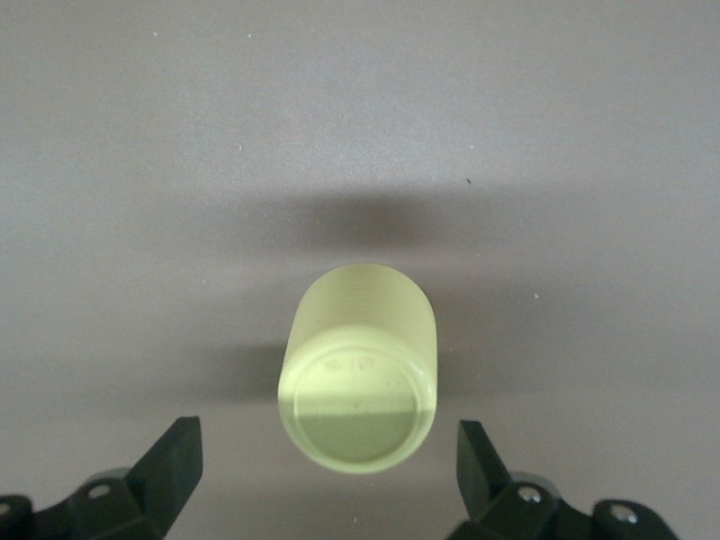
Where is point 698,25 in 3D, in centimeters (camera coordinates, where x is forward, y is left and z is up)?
(19.8, -15.3, 11.2)

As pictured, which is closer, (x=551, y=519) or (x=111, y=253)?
(x=551, y=519)

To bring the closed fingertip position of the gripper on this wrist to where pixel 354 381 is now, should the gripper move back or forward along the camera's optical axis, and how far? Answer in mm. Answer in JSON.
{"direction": "back", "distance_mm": 18}

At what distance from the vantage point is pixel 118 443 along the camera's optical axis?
0.246 m

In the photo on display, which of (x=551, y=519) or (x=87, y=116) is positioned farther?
(x=87, y=116)

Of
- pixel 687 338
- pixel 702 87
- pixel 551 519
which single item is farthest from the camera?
pixel 687 338

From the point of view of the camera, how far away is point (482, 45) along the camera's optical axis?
20.2 centimetres

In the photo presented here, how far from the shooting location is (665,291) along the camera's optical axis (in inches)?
8.64

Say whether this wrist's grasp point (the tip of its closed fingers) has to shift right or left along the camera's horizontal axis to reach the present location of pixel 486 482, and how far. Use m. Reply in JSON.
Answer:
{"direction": "right", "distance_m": 0.044}

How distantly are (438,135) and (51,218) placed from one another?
0.203 metres

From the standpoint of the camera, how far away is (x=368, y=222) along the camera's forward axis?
8.62 inches

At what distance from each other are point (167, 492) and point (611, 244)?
21.7 cm

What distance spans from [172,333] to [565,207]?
8.39 inches

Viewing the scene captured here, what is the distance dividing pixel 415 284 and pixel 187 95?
0.479ft

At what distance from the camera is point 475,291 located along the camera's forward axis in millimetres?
223

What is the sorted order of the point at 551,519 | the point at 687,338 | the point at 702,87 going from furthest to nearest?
the point at 687,338 → the point at 702,87 → the point at 551,519

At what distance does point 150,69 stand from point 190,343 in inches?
5.50

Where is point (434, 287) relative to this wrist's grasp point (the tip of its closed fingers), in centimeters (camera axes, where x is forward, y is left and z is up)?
(6.0, -4.8, 5.2)

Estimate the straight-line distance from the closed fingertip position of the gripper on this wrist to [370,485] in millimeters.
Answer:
103

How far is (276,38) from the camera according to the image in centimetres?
20.5

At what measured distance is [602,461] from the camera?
237 mm

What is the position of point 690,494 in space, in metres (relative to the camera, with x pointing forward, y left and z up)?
(0.238, -0.181, -0.123)

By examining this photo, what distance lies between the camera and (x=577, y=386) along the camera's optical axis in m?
0.230

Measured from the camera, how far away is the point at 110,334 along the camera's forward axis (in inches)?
9.23

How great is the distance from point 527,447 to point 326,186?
177 mm

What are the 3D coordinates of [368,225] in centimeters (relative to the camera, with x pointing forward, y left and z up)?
(21.9, -0.3, 2.3)
